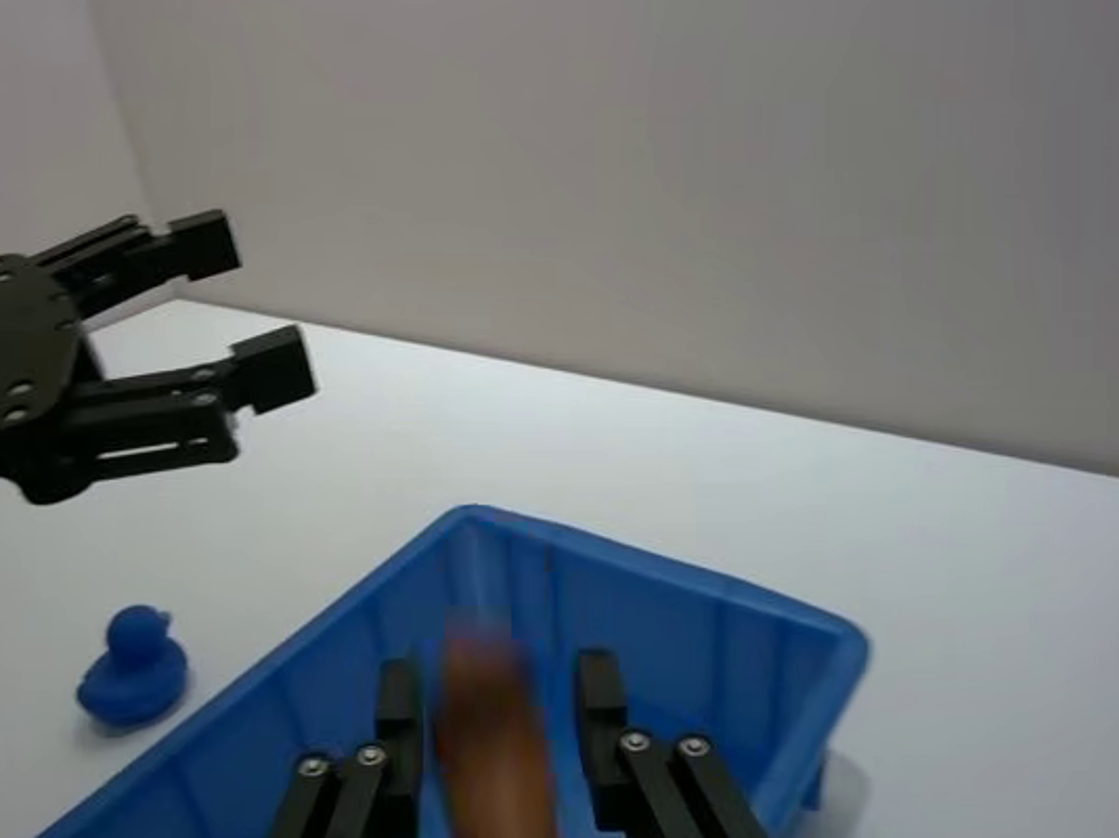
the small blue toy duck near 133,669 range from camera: 384 mm.
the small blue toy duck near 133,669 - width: 41 mm.
